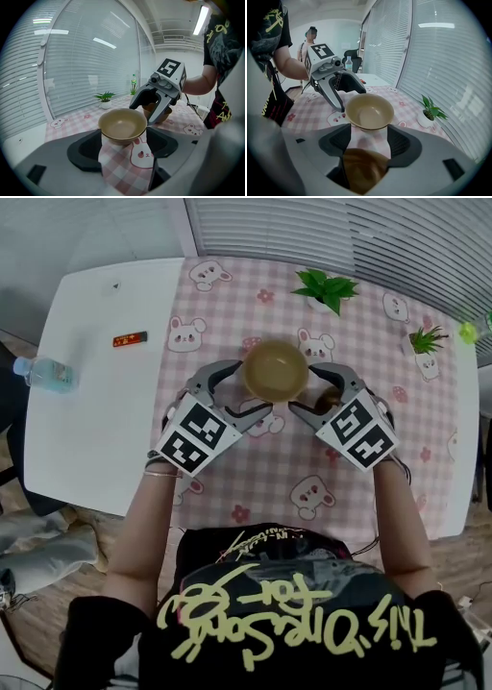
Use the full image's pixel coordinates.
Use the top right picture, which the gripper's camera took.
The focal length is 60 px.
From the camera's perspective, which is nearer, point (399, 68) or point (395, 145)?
point (395, 145)

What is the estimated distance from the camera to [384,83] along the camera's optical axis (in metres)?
0.464

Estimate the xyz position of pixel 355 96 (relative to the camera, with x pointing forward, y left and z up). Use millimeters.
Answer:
(166, 39, 3)

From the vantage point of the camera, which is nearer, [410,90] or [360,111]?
[360,111]

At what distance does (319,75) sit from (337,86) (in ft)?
0.300

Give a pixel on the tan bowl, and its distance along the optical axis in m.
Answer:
(370, 111), 0.178 m

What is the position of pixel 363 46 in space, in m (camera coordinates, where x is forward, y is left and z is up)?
(1.552, 0.204, 1.691)

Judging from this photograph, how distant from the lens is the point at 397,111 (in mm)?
207

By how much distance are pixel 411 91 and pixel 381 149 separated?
1.193ft

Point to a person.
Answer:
(310, 38)

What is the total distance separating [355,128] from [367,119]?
4.0cm

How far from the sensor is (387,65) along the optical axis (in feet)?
1.633

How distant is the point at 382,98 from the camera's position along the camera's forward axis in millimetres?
175

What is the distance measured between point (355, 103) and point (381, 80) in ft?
1.317

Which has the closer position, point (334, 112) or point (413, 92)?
point (334, 112)

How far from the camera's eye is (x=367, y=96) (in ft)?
0.593

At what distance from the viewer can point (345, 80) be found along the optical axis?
0.642 ft

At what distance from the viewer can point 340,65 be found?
15.7 cm

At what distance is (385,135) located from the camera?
0.425 ft
